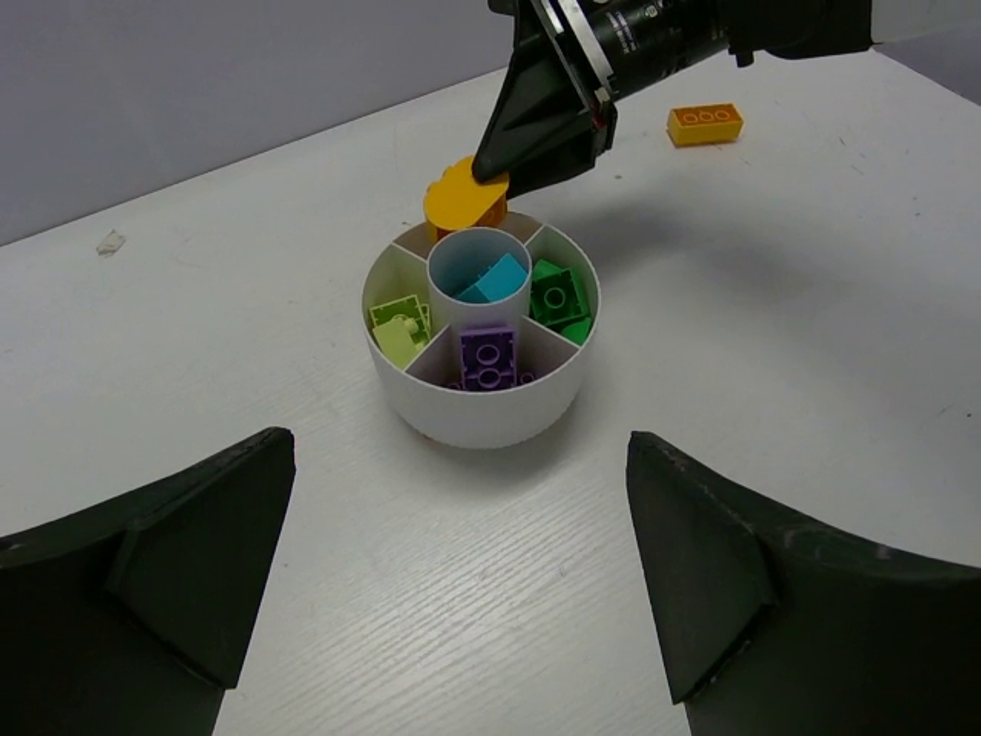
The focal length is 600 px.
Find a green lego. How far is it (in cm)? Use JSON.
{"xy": [560, 302], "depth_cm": 39.3}
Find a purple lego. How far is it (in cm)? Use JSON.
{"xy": [488, 348], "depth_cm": 34.8}
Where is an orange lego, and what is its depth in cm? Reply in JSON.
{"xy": [707, 123], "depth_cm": 58.1}
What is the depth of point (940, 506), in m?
0.385
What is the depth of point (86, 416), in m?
0.439
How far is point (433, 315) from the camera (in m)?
0.362
